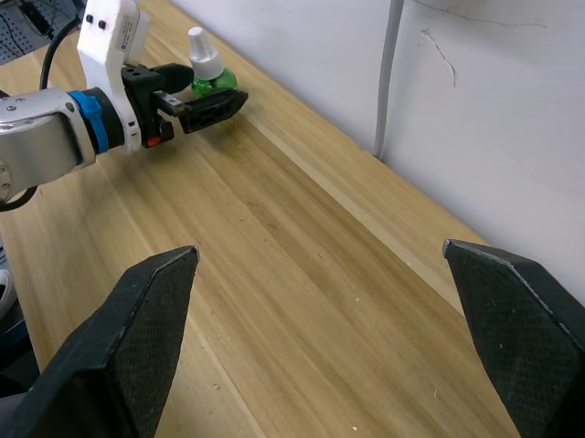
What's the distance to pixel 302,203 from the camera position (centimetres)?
28 cm

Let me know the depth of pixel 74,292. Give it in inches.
10 in

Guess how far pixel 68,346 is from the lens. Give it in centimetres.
6 cm

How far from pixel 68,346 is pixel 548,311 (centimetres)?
9 cm

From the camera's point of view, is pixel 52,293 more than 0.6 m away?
nope

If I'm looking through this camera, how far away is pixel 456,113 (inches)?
9 in

